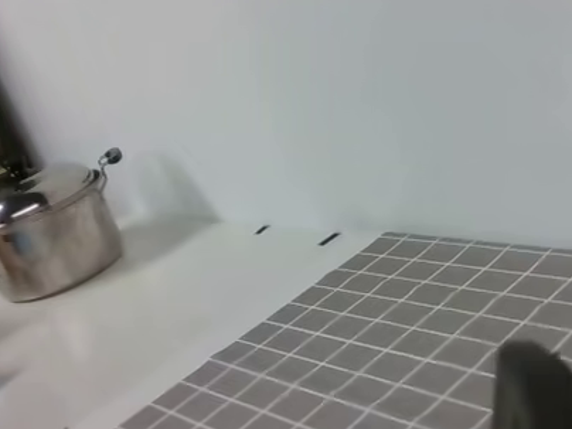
Operator: the depth at the steel pot?
Robot: Measured from the camera, the steel pot is 122.2 cm away.
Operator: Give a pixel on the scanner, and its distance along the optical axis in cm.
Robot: I don't see the scanner anywhere in the frame.
Operator: Which of the point at (378, 210) or the point at (387, 409) is the shorter distance from the camera?
Robot: In this photo, of the point at (378, 210) and the point at (387, 409), the one closer to the camera is the point at (387, 409).
Operator: Report the depth value at the point at (391, 181).
Robot: In this image, the depth of the point at (391, 181) is roughly 99.9 cm.
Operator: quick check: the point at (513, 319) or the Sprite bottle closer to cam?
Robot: I don't see a Sprite bottle.
